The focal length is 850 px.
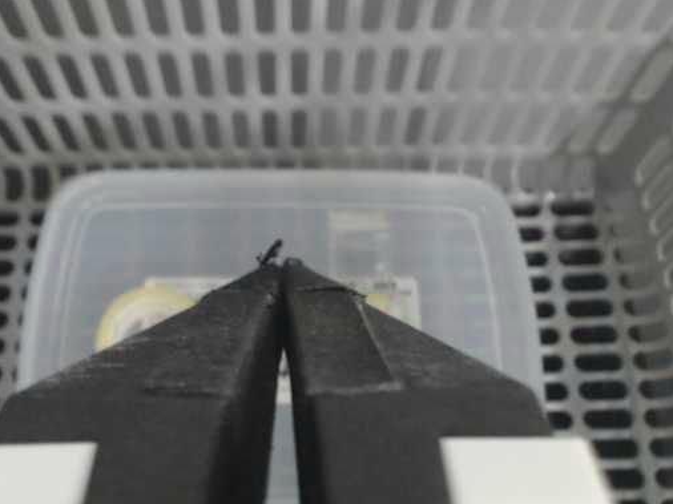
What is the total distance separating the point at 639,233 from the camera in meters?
0.453

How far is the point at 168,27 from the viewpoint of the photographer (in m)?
0.376

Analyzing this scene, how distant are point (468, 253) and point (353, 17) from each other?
0.382 ft

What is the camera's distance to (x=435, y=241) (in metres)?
0.368

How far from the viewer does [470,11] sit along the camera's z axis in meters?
0.377

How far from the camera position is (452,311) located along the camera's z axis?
35.5 cm

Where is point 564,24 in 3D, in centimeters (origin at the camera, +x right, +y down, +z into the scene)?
(10.3, -10.3, 38.6)

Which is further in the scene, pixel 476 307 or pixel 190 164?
pixel 190 164

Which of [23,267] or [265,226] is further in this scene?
[23,267]

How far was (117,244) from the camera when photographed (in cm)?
35.6

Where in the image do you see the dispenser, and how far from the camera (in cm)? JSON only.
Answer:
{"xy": [157, 232], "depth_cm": 36.0}

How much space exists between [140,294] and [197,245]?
36 millimetres

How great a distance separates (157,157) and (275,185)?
10.7cm

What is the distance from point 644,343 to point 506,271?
0.390ft

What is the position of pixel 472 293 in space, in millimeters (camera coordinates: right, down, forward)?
(57, 17, 359)

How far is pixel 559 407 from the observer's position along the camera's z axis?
0.421m

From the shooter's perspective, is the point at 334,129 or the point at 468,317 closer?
the point at 468,317

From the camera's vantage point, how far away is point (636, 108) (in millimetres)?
434
